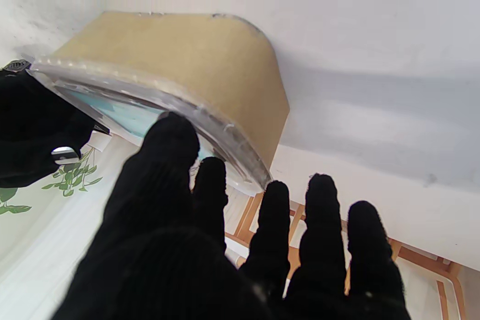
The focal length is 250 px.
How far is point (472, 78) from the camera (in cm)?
10.5
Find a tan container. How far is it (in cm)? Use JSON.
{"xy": [200, 57], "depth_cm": 11.6}
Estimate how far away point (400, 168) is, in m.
0.188
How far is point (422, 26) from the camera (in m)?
0.096
